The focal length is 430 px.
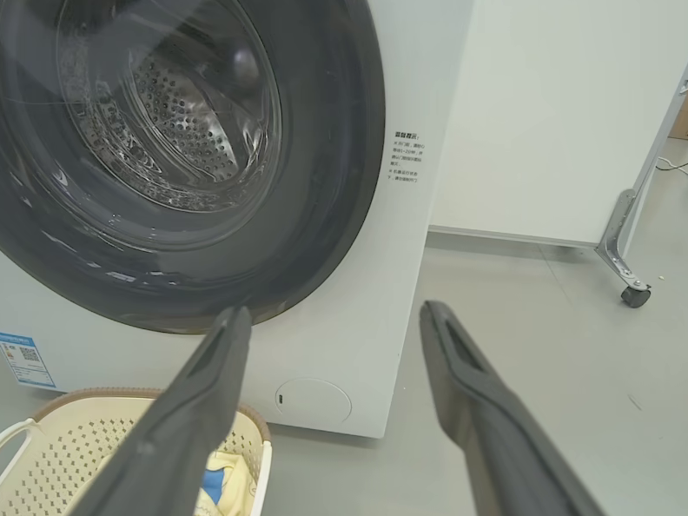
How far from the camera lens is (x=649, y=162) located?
101.5cm

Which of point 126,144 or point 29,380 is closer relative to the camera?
point 126,144

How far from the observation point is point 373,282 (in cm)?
47.9

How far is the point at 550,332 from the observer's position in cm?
91.8

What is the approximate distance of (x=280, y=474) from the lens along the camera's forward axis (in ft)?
1.963

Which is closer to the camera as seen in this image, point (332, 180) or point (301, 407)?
point (332, 180)

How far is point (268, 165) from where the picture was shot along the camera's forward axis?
0.438 metres

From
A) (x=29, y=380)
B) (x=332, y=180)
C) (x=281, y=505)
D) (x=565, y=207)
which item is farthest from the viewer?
(x=565, y=207)

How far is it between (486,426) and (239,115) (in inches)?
16.56

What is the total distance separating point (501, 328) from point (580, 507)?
91.3 centimetres

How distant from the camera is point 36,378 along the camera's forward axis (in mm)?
634

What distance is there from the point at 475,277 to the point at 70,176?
88.4 cm

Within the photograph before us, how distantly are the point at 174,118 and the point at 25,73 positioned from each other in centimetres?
14.5

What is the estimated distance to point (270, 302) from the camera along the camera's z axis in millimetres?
457

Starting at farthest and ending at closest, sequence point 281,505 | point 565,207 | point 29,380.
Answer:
point 565,207 → point 29,380 → point 281,505

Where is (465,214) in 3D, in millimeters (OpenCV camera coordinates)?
(311, -110, 1111)

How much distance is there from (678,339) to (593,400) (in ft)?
1.093

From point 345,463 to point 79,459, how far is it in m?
0.351

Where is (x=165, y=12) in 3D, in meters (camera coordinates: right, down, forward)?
(-0.161, -0.222, 0.387)

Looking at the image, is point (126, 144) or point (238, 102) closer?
point (238, 102)

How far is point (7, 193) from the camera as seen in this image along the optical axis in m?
0.450

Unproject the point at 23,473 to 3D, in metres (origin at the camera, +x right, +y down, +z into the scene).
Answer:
(-0.354, 0.239, 0.461)

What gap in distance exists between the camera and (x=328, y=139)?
374mm
